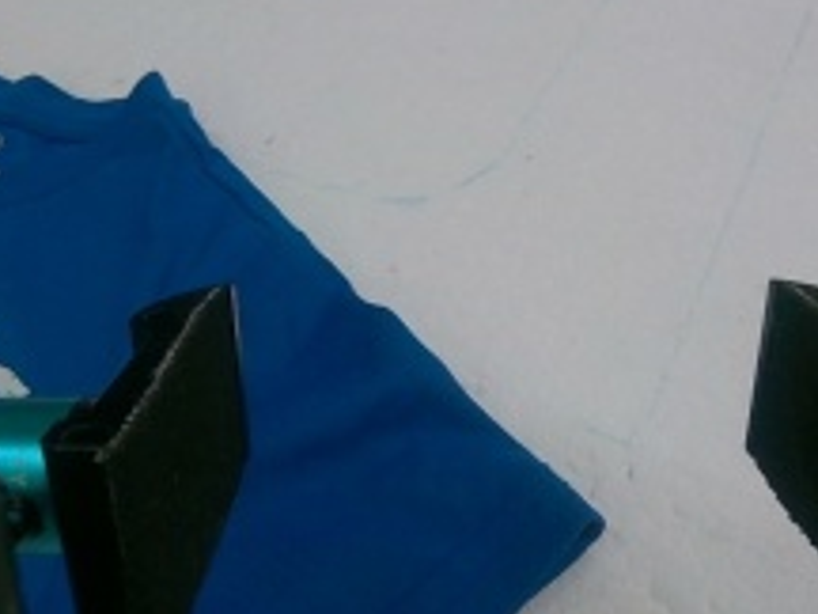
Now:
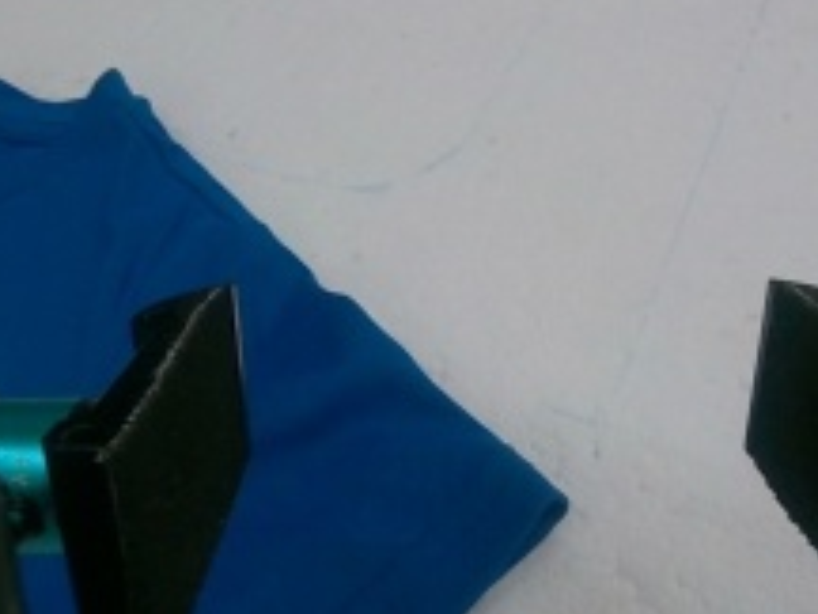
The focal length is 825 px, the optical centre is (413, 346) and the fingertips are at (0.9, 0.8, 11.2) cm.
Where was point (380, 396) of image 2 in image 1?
[417, 409]
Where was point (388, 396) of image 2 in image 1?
[425, 409]
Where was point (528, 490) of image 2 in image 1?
[565, 510]
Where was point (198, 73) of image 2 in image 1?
[238, 78]
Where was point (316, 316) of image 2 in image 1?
[354, 326]
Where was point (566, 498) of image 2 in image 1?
[602, 519]
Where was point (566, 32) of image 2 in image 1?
[603, 52]
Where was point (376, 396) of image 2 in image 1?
[413, 409]
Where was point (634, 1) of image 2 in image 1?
[672, 24]
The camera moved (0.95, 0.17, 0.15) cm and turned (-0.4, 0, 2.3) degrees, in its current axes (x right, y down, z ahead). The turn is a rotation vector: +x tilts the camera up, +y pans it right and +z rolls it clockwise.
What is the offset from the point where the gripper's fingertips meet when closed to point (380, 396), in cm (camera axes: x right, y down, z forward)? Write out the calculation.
Same point in image 1: (417, 409)
Lens distortion: small
Without the rotation = (417, 409) rotated by (0.4, 0, -2.3) degrees = (419, 403)
Parallax in x = 419 - 380 = 39 px
Pixels from centre = 419 - 413 = 6 px
Depth = (focal length × move right - pixels from centre × move ahead) / parallax = (825 × 0.95 - 6 × 0.15) / 39 = (783.75 - 0.9) / 39 = 782.85 / 39 = 20.1 cm
Right of the camera = (x - centre x) × depth / focal length = (380 - 413) × 20.1 / 825 = -0.8 cm
Down from the camera = (y - centre y) × depth / focal length = (396 - 346) × 20.1 / 825 = 1.2 cm
Offset = (right, down, depth) - fingertips = (-0.8, 1.2, 20.1) - (0.9, 0.8, 11.2) = (-1.7, 0.4, 8.9) cm
Is that point where the fingertips would close? no
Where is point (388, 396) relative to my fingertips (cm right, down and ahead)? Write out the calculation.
Same point in image 1: (425, 409)
Lens distortion: small
Without the rotation = (425, 409) rotated by (0.4, 0, -2.3) degrees = (427, 403)
Parallax in x = 427 - 388 = 39 px
Pixels from centre = 427 - 413 = 14 px
Depth = (focal length × move right - pixels from centre × move ahead) / parallax = (825 × 0.95 - 14 × 0.15) / 39 = (783.75 - 2.1) / 39 = 781.65 / 39 = 20.0 cm
Right of the camera = (x - centre x) × depth / focal length = (388 - 413) × 20.0 / 825 = -0.6 cm
Down from the camera = (y - centre y) × depth / focal length = (396 - 346) × 20.0 / 825 = 1.2 cm
Offset = (right, down, depth) - fingertips = (-0.6, 1.2, 20.0) - (0.9, 0.8, 11.2) = (-1.5, 0.4, 8.8) cm
Is that point where the fingertips would close? no
